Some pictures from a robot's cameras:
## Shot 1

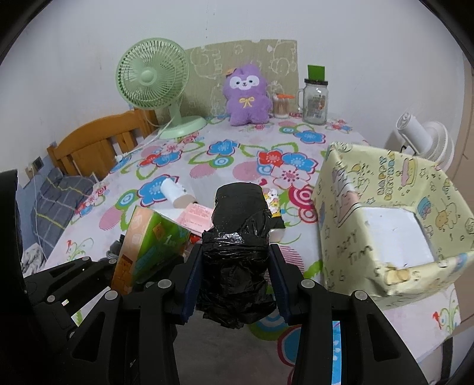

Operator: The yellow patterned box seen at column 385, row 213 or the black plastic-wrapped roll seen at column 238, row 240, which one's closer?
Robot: black plastic-wrapped roll
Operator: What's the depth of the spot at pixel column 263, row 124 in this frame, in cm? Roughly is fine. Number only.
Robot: 50
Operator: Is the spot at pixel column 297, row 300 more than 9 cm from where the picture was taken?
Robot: no
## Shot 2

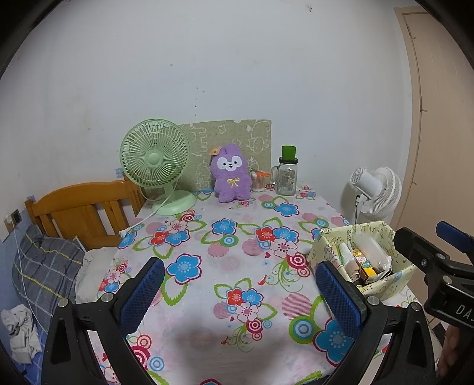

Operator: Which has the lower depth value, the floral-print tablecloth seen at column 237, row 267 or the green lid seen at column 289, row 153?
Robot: floral-print tablecloth
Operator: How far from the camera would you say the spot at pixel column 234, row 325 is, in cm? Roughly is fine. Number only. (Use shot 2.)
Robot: 27
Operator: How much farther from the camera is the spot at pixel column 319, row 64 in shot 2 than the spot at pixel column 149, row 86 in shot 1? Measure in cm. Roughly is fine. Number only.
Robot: 21
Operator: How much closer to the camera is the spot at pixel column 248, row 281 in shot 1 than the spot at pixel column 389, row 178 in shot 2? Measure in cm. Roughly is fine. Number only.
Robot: 55
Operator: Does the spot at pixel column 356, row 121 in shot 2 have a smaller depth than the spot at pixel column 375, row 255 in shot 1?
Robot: no
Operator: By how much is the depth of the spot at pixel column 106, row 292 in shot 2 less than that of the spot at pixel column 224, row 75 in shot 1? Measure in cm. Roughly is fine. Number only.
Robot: 22
